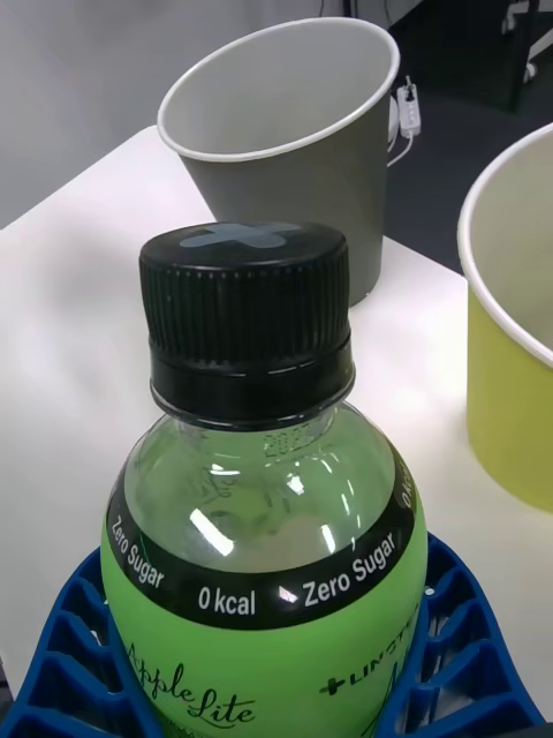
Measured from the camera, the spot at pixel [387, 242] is 0.562 metres away.
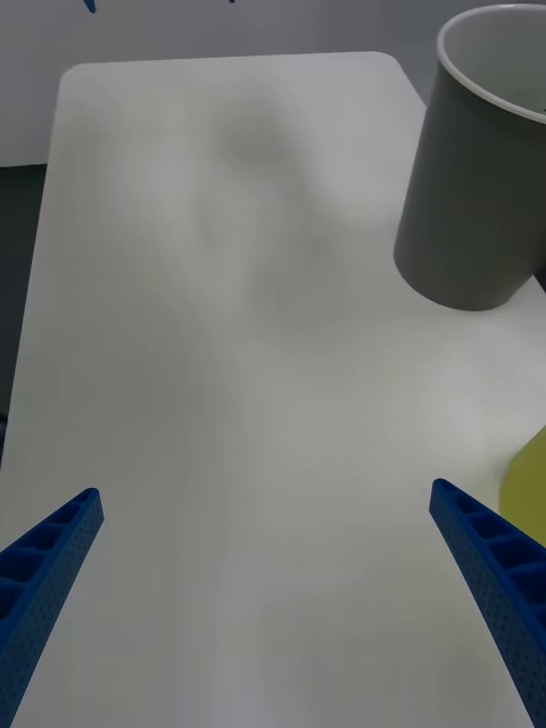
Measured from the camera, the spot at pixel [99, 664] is 0.315 metres away.
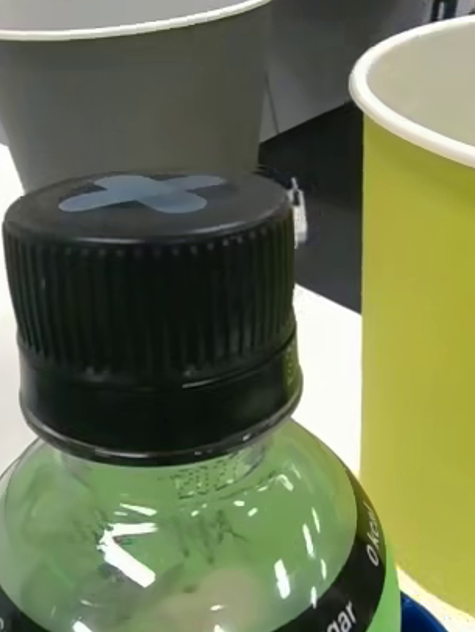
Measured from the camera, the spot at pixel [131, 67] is 0.340 metres away.
